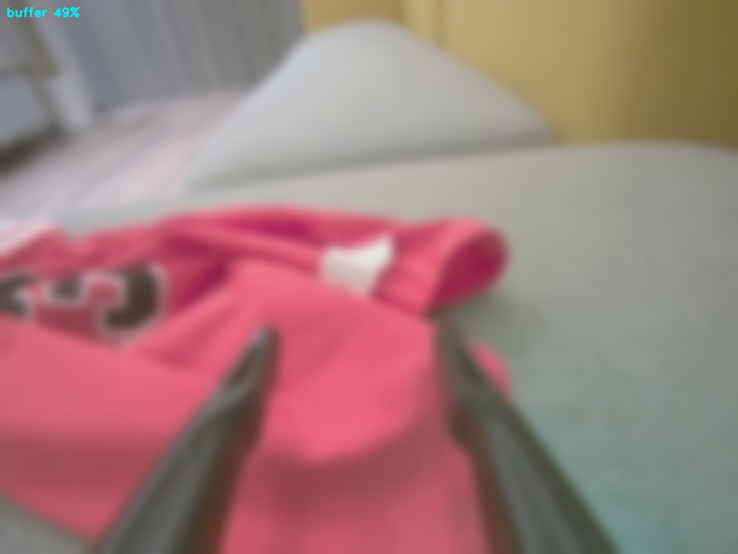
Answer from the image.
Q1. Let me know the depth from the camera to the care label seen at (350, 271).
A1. ~16.5 cm.

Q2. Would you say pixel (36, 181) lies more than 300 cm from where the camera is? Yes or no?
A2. No.

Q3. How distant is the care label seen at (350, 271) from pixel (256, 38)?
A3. ~363.7 cm.

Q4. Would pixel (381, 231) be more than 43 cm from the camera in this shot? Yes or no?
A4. No.

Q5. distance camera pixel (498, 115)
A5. ~55.2 cm.

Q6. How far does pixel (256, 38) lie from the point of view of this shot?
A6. ~312.8 cm.

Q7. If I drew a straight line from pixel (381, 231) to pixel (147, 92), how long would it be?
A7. ~397.5 cm.

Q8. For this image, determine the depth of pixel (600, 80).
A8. ~48.1 cm.

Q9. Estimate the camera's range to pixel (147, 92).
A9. ~329.3 cm.

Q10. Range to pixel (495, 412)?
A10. ~7.5 cm.

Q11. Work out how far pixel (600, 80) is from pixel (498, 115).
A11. ~12.3 cm.

